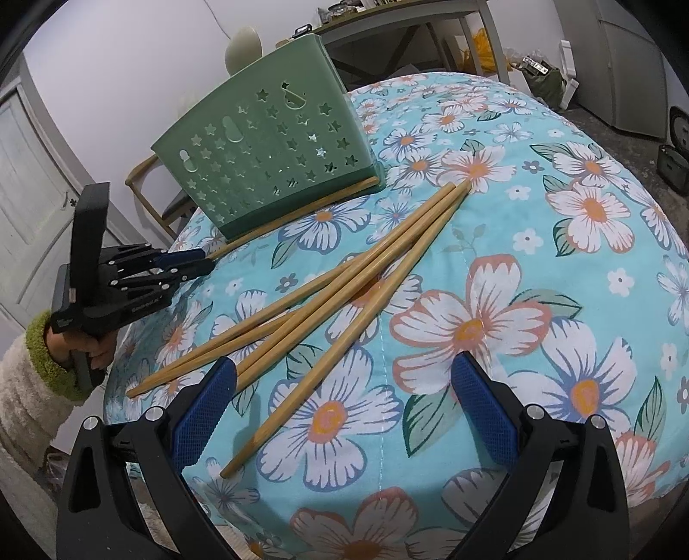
Find the depth of pixel (431,120). Answer in a sentence. The depth is 9.7 in.
Say whether pixel (471,297) sits closer to the lens than pixel (132,250) does. Reply YES or NO. YES
I want to know how far pixel (253,501) is from the camera. Tell me briefly. Depth: 3.6 in.
